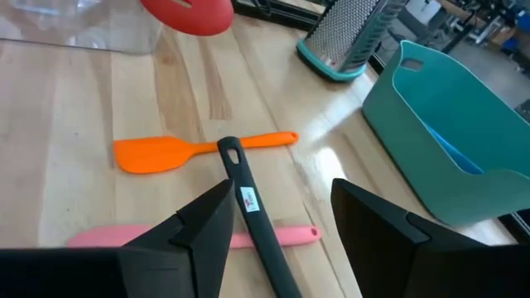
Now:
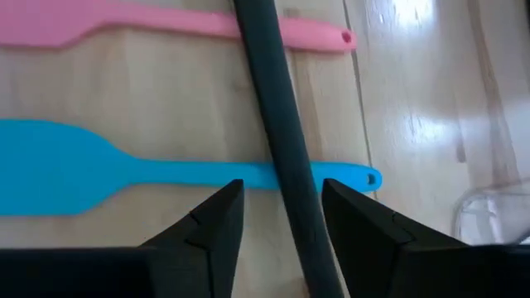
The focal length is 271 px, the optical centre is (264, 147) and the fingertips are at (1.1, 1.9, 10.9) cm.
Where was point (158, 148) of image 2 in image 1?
out of view
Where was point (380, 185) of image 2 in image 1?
out of view
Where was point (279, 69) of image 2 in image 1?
[280, 259]
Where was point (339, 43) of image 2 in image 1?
[310, 236]
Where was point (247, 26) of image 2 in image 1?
[258, 238]
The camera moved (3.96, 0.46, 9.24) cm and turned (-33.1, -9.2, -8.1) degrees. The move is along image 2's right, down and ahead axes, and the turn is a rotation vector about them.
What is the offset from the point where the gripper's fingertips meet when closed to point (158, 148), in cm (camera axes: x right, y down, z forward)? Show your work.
Match in image 1: out of view, so can't triangulate
Depth by eye ≈ 13.1 cm
Right of the camera = (x − centre x) × depth ÷ focal length = (158 − 264) × 13.1 ÷ 271 = -5.1 cm
Down from the camera = (y − centre y) × depth ÷ focal length = (148 − 147) × 13.1 ÷ 271 = 0.0 cm
From the fingertips = (right, down, depth) − fingertips = (-5.1, 0.0, 13.1) − (1.1, 1.9, 10.9) = (-6.2, -1.9, 2.2) cm
Is that point where the fingertips would close? no
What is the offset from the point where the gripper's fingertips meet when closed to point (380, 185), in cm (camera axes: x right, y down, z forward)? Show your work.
Match in image 1: out of view, so can't triangulate
Depth by eye ≈ 16.2 cm
Right of the camera = (x − centre x) × depth ÷ focal length = (380 − 264) × 16.2 ÷ 271 = 6.9 cm
Down from the camera = (y − centre y) × depth ÷ focal length = (185 − 147) × 16.2 ÷ 271 = 2.3 cm
From the fingertips = (right, down, depth) − fingertips = (6.9, 2.3, 16.2) − (1.1, 1.9, 10.9) = (5.8, 0.4, 5.3) cm
Is that point where the fingertips would close? no
